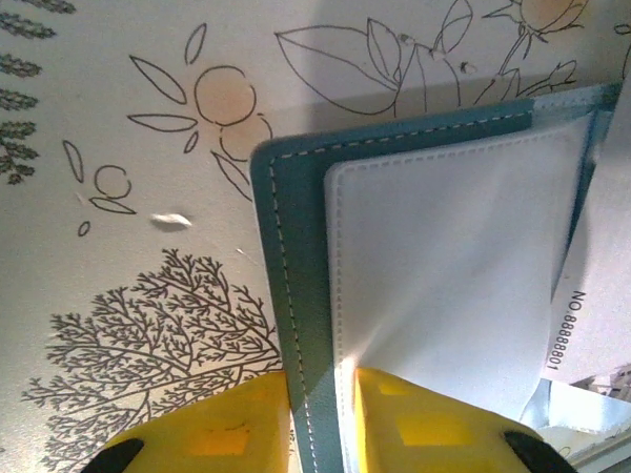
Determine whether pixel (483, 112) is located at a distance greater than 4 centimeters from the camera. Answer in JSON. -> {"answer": true}
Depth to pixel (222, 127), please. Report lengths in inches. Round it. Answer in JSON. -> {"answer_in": 3}
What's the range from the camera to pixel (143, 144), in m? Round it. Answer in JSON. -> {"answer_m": 0.07}
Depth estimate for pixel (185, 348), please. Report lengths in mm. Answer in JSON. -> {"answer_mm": 85}
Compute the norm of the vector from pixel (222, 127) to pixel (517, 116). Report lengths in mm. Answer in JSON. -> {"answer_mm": 57}
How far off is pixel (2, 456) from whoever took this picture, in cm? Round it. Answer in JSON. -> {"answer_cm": 8}
